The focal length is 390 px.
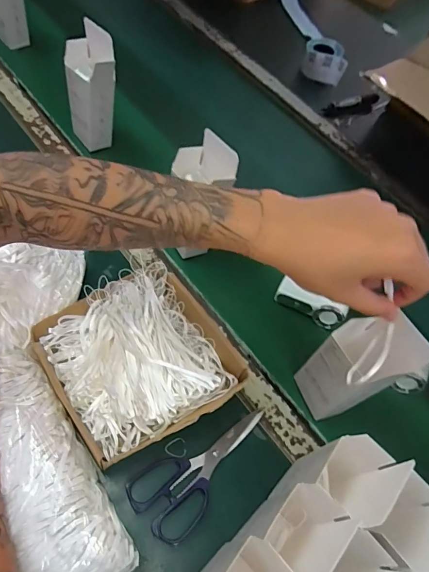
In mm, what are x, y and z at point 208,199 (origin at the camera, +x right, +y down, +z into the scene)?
(-8, -59, 318)

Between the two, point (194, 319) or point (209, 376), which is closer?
point (209, 376)

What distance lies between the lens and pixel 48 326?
434mm

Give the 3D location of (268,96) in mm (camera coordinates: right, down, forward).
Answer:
(90, -342, 869)

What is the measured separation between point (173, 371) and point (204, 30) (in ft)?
2.710

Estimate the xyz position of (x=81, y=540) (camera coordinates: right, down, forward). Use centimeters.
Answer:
(-12.0, 23.3, 29.8)

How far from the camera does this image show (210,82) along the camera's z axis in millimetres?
922

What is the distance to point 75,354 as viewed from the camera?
450 mm

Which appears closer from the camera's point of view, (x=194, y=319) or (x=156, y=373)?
(x=156, y=373)

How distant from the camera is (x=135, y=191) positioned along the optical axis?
0.313 meters

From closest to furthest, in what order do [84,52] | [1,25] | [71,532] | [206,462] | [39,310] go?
1. [71,532]
2. [206,462]
3. [39,310]
4. [84,52]
5. [1,25]

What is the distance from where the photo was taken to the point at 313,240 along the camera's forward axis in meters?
0.315

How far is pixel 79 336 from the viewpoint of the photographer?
456mm

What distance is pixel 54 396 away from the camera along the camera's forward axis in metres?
0.377

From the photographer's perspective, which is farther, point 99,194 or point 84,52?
point 84,52

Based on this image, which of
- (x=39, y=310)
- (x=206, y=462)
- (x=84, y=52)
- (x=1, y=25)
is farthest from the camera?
(x=1, y=25)

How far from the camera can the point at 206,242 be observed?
1.047ft

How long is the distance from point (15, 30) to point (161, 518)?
873mm

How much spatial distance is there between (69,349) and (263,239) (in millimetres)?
274

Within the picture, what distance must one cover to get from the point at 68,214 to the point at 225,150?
27.8 centimetres

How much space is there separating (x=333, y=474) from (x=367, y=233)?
0.242 metres

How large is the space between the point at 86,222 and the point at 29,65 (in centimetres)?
71.1

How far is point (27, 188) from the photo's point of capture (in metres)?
0.296
